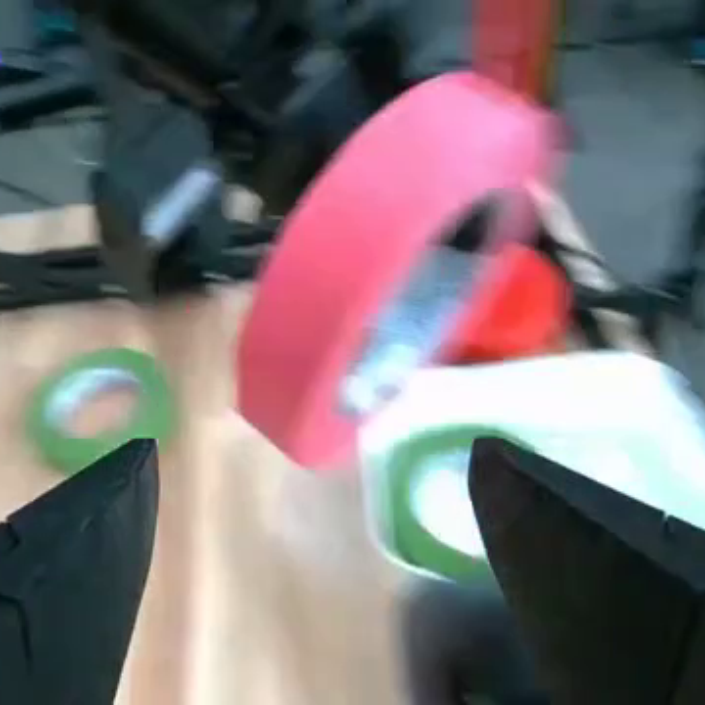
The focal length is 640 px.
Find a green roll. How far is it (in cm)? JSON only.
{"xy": [110, 369], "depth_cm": 57.2}
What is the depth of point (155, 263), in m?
0.187
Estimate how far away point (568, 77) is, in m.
2.726
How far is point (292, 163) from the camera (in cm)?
19.0
